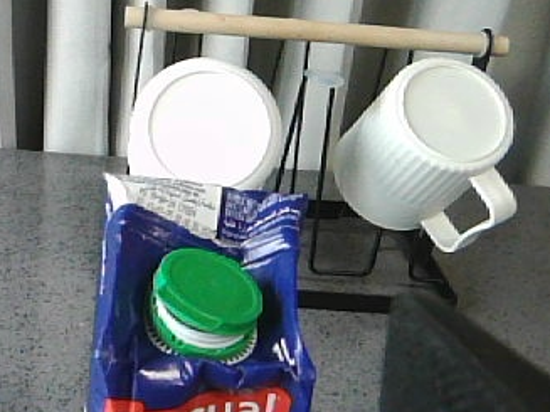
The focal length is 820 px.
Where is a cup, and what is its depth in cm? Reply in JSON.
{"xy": [431, 137], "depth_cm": 46.4}
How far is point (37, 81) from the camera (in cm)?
71.4
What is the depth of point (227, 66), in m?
0.46
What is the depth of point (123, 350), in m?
0.21
